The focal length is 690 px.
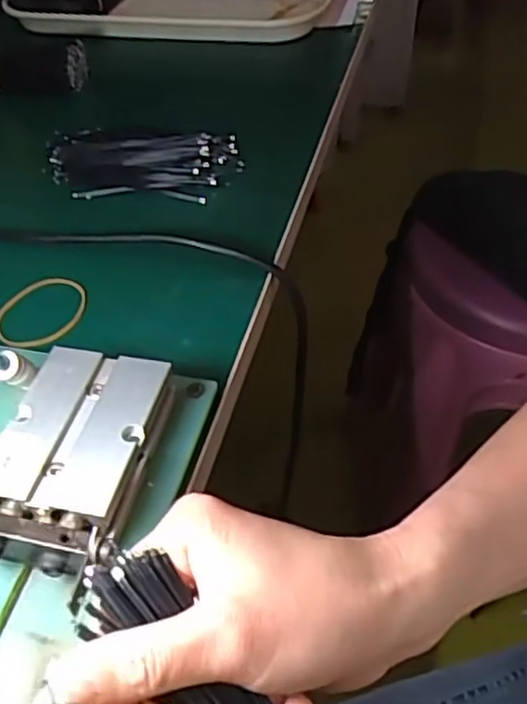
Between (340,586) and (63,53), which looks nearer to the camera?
(340,586)

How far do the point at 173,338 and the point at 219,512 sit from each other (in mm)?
126

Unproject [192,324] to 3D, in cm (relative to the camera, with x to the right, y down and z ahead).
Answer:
(-3.6, -1.4, 34.3)

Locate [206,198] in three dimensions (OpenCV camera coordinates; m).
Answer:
(-0.035, -0.094, 0.422)

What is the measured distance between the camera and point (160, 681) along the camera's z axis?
0.20 metres

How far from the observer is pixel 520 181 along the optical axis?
758 mm

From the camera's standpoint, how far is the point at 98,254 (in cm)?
38.0

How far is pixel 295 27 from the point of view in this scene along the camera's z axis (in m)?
0.56

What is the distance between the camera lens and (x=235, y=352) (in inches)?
13.08

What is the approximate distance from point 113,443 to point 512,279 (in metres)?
0.58

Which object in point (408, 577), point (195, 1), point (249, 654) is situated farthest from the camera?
point (195, 1)

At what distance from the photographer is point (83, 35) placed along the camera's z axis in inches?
23.79

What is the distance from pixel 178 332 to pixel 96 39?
389mm

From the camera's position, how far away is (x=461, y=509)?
0.25 metres

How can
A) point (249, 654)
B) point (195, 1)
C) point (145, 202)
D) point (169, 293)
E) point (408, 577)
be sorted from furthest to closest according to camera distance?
point (195, 1), point (145, 202), point (169, 293), point (408, 577), point (249, 654)

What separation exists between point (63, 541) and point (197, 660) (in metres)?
0.07

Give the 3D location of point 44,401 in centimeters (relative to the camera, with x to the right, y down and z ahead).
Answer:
(-8.8, 2.0, 27.6)

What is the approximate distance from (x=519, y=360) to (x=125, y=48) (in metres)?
0.48

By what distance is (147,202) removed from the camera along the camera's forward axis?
42.0 cm

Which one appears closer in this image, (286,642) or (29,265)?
(286,642)

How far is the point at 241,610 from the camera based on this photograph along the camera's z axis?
0.666 feet

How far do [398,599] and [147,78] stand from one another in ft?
1.69
